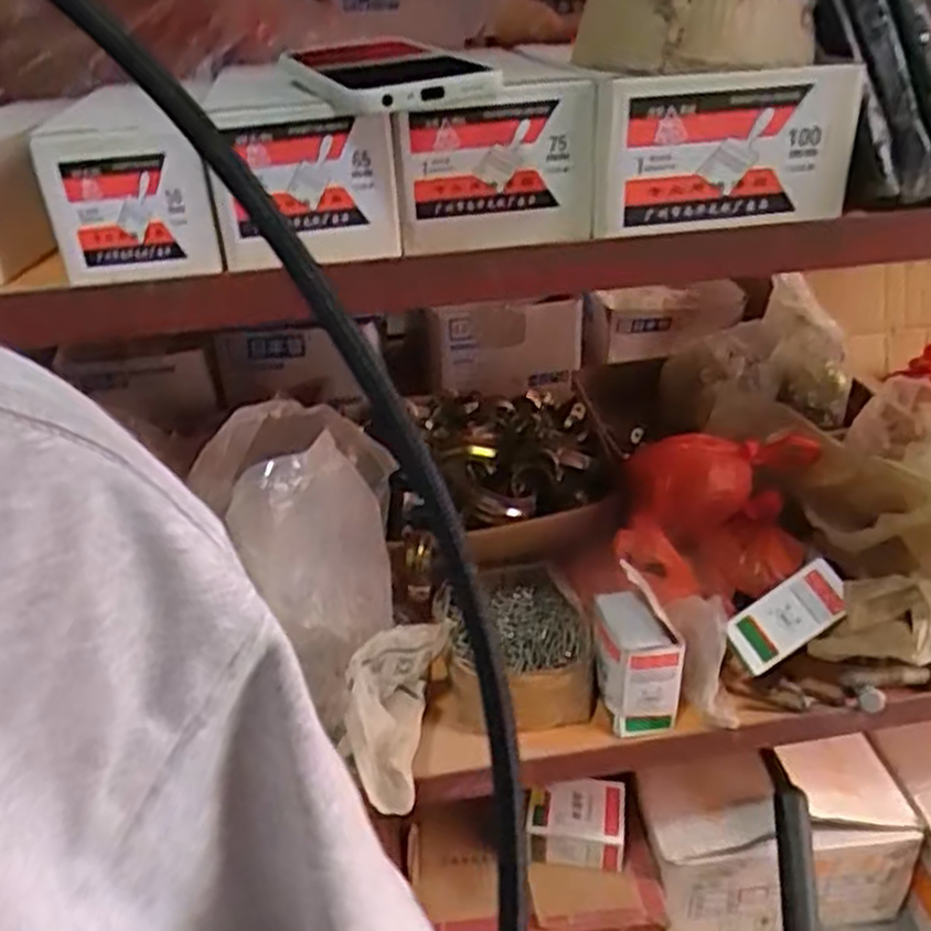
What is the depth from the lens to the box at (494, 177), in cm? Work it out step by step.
Opposite edges: (396, 166), (593, 166)
Physical size across the view ≈ 10.0 cm
Size in the image = 593 − 396 = 197 px
Focal length ≈ 850 px
Depth = focal length × physical size ÷ size in the image = 850 × 10.0 ÷ 197 = 43.1 cm
